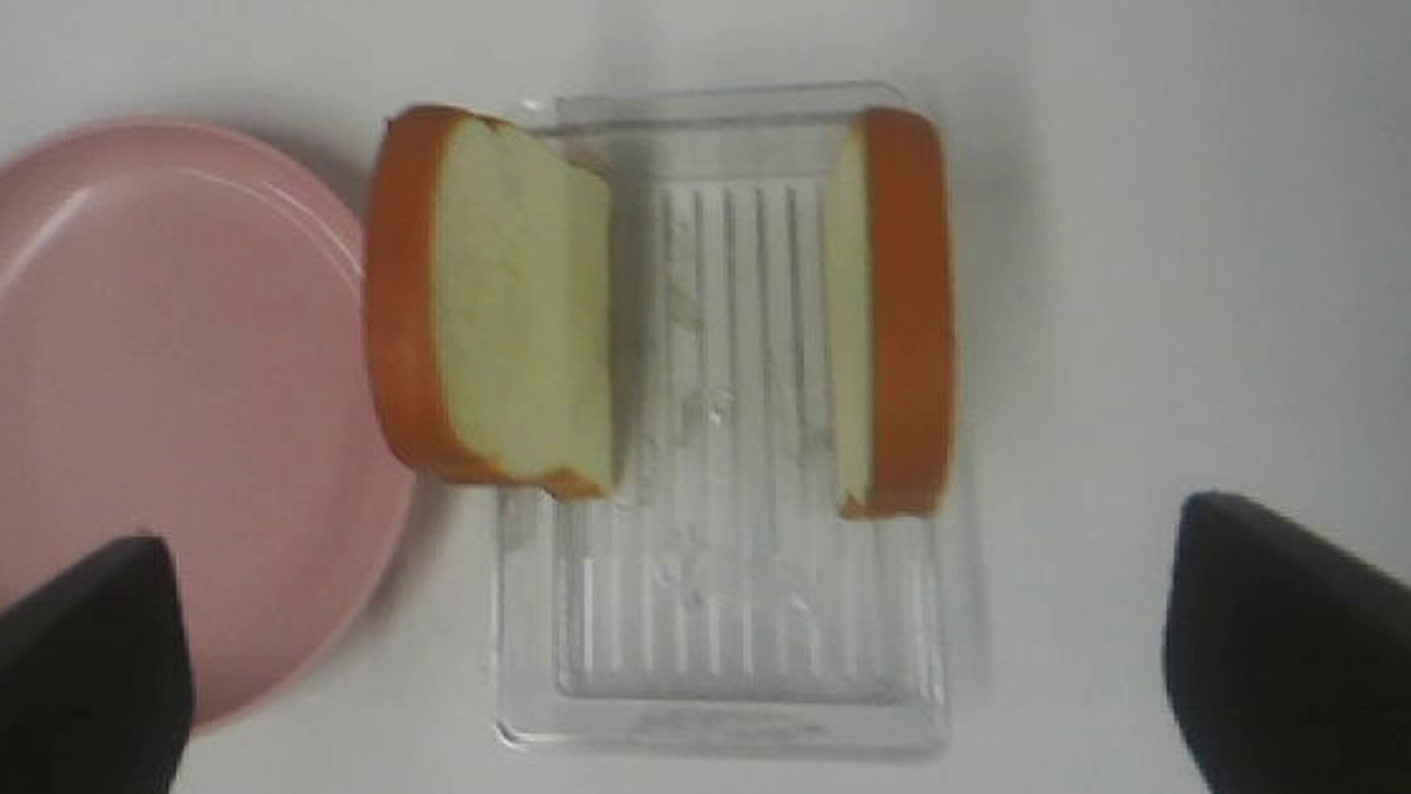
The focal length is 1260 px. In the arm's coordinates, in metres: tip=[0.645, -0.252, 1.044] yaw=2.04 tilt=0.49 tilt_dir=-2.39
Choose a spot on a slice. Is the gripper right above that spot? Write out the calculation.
Slice: pixel (888, 253)
Spot straight below the gripper: (769, 469)
Gap right in the picture ≈ 0.033 m
Gap up in the picture ≈ 0.058 m
Picture right, in the arm's axes = (cos(yaw), sin(yaw)) = (cos(2.04), sin(2.04)) = (-0.452, 0.892)
Picture up, in the arm's axes = (-sin(yaw), cos(yaw)) = (-0.892, -0.452)
Move = gap right · picture right + gap up · picture up = 0.033 · (-0.452, 0.892) + 0.058 · (-0.892, -0.452) = (-0.067, 0.003) m
Target = tip + move = (0.645, -0.252) + (-0.067, 0.003) = (0.578, -0.249) m
Distance to move = √((-0.067)² + 0.003²) = 0.067 m
Lined up (within 0.02 m)? 0.067 ≥ 0.02, so no
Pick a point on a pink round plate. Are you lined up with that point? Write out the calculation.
Pink round plate: pixel (114, 349)
Spot straight below the gripper: (769, 469)
Gap right in the picture ≈ -0.237 m
Gap up in the picture ≈ 0.042 m
Picture right, in the arm's axes = (cos(yaw), sin(yaw)) = (cos(2.04), sin(2.04)) = (-0.452, 0.892)
Picture up, in the arm's axes = (-sin(yaw), cos(yaw)) = (-0.892, -0.452)
Move = gap right · picture right + gap up · picture up = -0.237 · (-0.452, 0.892) + 0.042 · (-0.892, -0.452) = (0.070, -0.230) m
Target = tip + move = (0.645, -0.252) + (0.070, -0.230) = (0.715, -0.482) m
Distance to move = √(0.070² + (-0.230)²) = 0.240 m
Lined up (within 0.02 m)? 0.240 ≥ 0.02, so no
